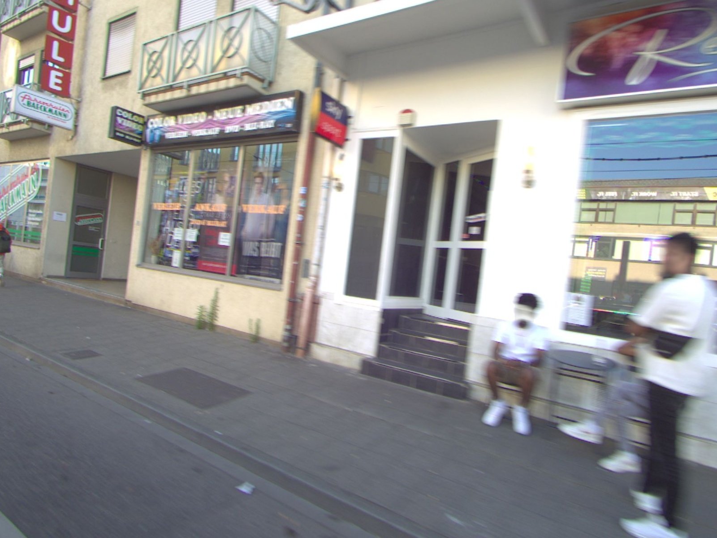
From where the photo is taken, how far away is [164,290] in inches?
337

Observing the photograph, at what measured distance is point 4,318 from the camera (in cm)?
759

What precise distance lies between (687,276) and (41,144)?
14.5m

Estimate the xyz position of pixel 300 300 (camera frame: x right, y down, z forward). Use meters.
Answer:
(-0.87, 0.44, 6.56)

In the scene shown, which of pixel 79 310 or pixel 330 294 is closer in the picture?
pixel 330 294

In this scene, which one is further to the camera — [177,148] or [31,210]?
[31,210]

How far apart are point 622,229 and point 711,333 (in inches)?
287

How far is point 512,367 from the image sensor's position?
4.08m

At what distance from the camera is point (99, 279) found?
41.5ft

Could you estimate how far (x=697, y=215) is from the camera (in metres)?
8.43

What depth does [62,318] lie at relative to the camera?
25.7 ft

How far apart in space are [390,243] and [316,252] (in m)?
1.13

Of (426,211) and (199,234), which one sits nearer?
(426,211)

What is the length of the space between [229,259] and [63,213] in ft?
22.1

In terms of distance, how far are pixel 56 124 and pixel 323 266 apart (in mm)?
8456

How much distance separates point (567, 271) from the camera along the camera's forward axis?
457cm

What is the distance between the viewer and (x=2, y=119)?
487 inches

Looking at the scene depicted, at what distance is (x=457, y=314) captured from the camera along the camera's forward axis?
6.24 m

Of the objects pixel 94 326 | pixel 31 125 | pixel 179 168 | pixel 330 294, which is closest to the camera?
pixel 330 294

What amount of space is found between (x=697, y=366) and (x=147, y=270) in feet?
29.0

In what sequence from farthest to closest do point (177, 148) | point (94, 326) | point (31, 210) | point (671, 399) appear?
1. point (31, 210)
2. point (177, 148)
3. point (94, 326)
4. point (671, 399)

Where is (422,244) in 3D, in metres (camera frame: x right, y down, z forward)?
(0.99, -0.37, 6.90)

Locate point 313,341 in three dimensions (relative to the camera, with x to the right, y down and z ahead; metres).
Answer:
(-0.64, 1.00, 6.35)
